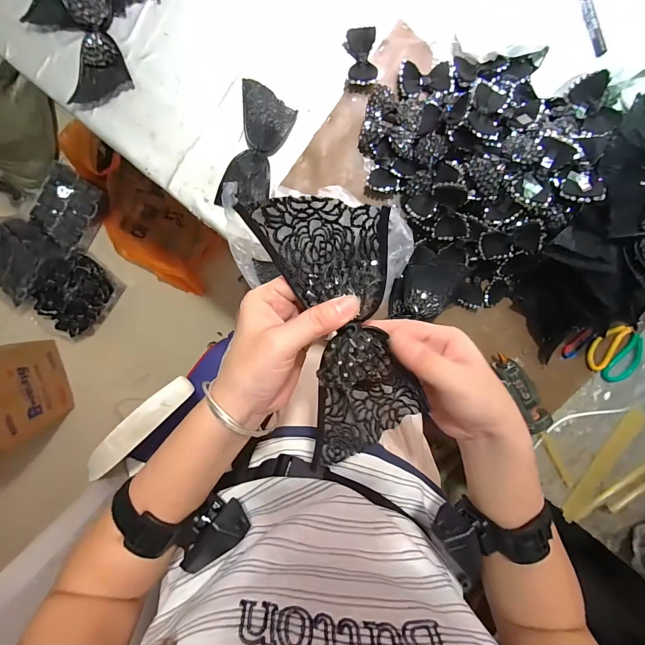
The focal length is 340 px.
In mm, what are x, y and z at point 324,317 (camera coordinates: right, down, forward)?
(2, -4, 230)

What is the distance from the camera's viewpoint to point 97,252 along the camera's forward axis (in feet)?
4.14

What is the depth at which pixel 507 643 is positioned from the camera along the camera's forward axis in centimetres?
31.1

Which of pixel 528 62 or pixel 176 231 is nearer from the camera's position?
pixel 528 62

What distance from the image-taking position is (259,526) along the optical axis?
312 mm

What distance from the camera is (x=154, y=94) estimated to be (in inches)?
22.44

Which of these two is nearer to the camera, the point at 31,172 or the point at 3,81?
the point at 3,81

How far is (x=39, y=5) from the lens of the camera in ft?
1.75

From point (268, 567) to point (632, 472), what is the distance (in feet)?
2.75

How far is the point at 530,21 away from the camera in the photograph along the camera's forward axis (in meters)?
0.54

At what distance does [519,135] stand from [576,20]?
0.25m

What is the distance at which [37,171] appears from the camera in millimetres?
1137

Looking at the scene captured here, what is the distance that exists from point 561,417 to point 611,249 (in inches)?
13.81

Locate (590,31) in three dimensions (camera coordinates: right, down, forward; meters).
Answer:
(0.418, -0.454, 0.524)

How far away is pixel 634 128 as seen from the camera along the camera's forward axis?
46.7cm

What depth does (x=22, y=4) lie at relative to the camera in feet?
1.78

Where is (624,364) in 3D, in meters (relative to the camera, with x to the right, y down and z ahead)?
(0.588, 0.082, 0.647)

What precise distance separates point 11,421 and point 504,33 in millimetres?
1600

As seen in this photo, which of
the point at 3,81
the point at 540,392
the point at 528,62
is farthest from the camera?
the point at 3,81

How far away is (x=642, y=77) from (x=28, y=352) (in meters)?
1.80

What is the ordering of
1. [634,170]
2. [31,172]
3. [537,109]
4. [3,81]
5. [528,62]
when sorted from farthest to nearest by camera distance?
1. [31,172]
2. [3,81]
3. [528,62]
4. [537,109]
5. [634,170]

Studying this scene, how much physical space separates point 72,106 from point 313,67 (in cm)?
39.4
